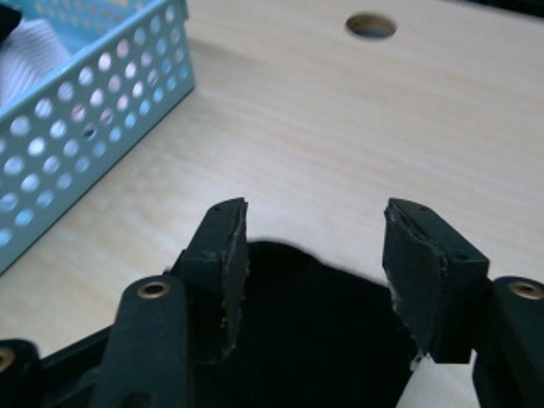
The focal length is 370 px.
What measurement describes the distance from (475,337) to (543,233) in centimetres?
19.9

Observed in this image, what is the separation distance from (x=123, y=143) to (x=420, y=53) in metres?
0.264

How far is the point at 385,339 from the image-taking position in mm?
190

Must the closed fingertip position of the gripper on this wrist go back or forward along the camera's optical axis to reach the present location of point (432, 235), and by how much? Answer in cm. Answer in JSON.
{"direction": "back", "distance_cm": 3.4}

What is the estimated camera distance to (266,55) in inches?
13.08

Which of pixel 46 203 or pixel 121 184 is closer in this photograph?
pixel 46 203

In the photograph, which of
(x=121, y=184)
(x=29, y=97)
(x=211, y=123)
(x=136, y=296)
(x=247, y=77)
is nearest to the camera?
(x=136, y=296)

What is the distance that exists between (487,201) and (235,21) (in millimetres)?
283

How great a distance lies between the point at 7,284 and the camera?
0.712 feet

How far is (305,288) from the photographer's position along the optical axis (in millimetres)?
206

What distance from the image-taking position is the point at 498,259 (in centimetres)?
21.5

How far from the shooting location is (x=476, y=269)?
0.224 ft

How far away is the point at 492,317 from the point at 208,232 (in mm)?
58

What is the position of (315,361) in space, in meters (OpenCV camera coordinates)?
(0.022, 0.080, 0.187)

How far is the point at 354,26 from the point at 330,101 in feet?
0.409

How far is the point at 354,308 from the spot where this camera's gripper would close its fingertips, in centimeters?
10.6

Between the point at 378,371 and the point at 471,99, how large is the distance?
8.95 inches

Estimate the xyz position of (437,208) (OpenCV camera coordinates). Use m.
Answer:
(0.108, 0.003, 0.236)

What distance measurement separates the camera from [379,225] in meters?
0.231

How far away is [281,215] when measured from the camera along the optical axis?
238mm

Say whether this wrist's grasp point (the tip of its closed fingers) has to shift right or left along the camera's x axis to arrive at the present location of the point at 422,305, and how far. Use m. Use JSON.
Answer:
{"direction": "right", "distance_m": 0.020}

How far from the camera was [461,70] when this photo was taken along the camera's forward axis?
1.024 feet

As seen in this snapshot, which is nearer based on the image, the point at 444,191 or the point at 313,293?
the point at 313,293

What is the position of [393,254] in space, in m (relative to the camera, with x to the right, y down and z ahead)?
(0.031, 0.013, 0.093)

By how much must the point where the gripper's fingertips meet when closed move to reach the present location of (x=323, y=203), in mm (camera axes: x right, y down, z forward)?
(22, -7, 130)

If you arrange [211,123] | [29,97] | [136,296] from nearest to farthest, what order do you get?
[136,296] < [29,97] < [211,123]
